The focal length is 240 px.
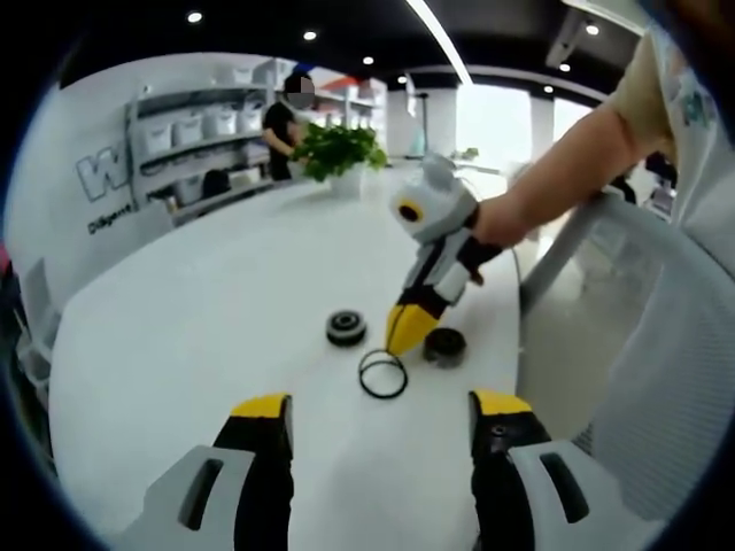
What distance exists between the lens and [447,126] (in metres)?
4.324

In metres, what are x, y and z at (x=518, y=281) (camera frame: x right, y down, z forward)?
(0.222, -0.003, 0.339)

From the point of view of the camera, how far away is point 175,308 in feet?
0.994

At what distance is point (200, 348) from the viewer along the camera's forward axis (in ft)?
0.771

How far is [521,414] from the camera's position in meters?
0.074

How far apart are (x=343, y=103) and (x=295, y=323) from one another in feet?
12.434

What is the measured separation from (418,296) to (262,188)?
2695mm

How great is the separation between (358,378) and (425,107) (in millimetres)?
2290

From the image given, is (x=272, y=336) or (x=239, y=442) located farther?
(x=272, y=336)

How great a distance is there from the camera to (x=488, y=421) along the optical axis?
75 mm

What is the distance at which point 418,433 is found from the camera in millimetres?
162

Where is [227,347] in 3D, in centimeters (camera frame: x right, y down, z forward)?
(-17.2, 7.4, 24.0)

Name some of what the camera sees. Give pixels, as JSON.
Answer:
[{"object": "rings", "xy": [381, 374]}]

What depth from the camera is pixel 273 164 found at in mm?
1452

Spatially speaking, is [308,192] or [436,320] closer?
[436,320]

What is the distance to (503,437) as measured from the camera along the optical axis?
0.064 metres

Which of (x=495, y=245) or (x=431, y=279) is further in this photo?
(x=495, y=245)

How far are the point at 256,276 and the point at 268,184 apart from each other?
7.554 feet
